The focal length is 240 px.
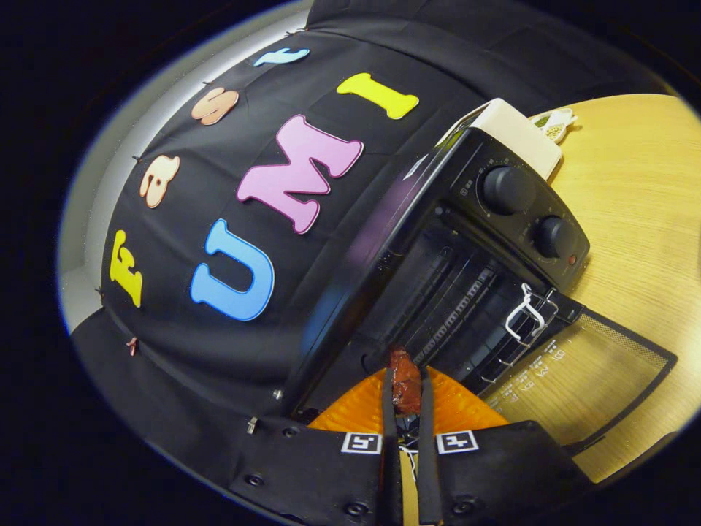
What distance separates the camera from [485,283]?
22.5 cm

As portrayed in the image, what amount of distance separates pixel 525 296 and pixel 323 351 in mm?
170

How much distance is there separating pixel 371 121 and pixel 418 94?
0.23m

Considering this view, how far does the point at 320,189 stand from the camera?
2.322ft

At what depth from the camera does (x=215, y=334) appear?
2.483ft

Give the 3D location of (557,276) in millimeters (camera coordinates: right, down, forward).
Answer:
(173, 11, 147)

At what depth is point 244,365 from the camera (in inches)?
29.96

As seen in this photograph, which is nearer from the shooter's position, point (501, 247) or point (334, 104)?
point (501, 247)

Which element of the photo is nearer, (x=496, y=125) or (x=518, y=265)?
(x=518, y=265)

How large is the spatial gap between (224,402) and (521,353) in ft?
3.60

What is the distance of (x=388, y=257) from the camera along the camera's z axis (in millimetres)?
142

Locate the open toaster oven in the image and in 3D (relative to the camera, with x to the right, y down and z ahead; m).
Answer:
(440, 292), at (0.108, 0.041, 0.272)

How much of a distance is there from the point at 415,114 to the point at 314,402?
907mm

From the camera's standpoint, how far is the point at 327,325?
0.16 meters

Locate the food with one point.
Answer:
[406, 380]

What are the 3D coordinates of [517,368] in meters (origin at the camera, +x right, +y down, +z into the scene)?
(0.158, 0.121, 0.171)

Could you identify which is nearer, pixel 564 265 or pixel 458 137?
pixel 458 137

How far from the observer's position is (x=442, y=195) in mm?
131

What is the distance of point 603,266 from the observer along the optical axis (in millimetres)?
130
